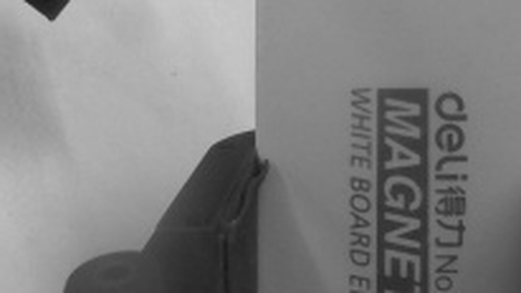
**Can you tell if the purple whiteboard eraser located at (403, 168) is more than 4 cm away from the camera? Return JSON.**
{"estimate": true}

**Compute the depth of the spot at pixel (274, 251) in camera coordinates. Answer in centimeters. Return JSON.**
{"estimate_cm": 9.1}

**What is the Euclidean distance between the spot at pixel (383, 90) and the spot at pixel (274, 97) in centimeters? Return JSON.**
{"estimate_cm": 1.8}

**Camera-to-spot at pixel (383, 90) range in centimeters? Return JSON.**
{"estimate_cm": 8.7}

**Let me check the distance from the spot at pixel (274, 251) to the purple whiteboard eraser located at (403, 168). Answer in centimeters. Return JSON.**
{"estimate_cm": 2.5}

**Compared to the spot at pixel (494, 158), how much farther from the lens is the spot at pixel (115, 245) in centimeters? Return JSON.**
{"estimate_cm": 16.8}

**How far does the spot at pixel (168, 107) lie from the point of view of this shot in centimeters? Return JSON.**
{"estimate_cm": 29.1}

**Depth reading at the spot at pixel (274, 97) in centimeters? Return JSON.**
{"estimate_cm": 9.2}

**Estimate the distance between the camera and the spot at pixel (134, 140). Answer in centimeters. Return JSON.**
{"estimate_cm": 27.8}

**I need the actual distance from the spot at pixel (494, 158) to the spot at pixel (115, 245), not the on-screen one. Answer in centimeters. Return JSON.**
{"estimate_cm": 19.8}

